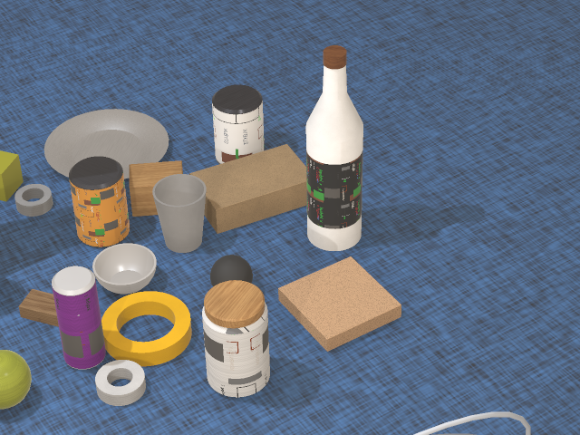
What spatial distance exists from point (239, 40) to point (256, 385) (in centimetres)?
82.8

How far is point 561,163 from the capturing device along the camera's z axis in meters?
2.059

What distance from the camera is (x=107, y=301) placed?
6.037ft

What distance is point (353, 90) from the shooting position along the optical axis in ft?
7.285

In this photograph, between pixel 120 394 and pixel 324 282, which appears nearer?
pixel 120 394

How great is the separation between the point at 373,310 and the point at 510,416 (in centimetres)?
52.1

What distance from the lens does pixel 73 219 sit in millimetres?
1976

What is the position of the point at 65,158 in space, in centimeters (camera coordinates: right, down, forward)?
(-33.8, -8.9, 207.6)

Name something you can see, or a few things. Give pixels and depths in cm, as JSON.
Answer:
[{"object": "plate", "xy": [107, 139], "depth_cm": 212.1}]

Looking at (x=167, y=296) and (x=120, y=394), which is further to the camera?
(x=167, y=296)

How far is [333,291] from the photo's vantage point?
1813mm

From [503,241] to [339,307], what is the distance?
0.281 m

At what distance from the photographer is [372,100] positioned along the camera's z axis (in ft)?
7.210

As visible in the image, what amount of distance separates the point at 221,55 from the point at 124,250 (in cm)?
54.2

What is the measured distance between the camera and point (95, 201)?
1.870 m

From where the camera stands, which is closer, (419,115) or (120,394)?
(120,394)

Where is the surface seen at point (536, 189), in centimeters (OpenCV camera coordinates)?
(35.9, -4.0, 201.1)

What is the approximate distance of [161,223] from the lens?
189.2 centimetres
